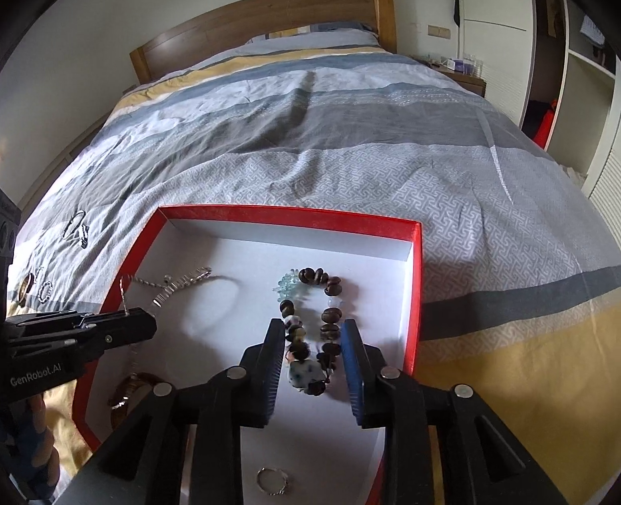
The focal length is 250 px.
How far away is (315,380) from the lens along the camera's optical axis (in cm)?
11.1

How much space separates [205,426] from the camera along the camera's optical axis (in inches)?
1.90

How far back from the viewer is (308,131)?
0.28m

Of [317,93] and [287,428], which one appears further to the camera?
[317,93]

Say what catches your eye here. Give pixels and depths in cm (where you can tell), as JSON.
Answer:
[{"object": "beaded bracelet", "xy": [331, 314]}, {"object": "silver ring", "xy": [271, 480]}, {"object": "red box", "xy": [287, 212], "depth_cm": 14.8}, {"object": "silver chain necklace", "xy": [180, 282]}, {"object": "nightstand", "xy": [463, 76], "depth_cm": 94.6}, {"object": "wooden headboard", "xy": [247, 30]}]

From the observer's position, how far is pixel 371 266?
15.4cm

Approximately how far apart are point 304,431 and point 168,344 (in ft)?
0.36

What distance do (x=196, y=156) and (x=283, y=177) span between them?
16.3 cm

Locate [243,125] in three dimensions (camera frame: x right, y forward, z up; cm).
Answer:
(-10.2, 33.5, 19.6)

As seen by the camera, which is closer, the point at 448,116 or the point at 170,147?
the point at 448,116

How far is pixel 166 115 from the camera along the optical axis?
0.58m

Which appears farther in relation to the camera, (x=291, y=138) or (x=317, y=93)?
(x=317, y=93)

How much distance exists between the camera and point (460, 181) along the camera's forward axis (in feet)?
0.61

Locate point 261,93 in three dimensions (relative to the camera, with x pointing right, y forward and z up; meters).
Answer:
(-0.108, 0.459, 0.354)

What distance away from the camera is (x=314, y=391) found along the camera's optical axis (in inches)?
4.30

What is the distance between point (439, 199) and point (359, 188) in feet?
0.22

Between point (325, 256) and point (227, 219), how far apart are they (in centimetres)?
7.5

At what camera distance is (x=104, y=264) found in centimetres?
21.0
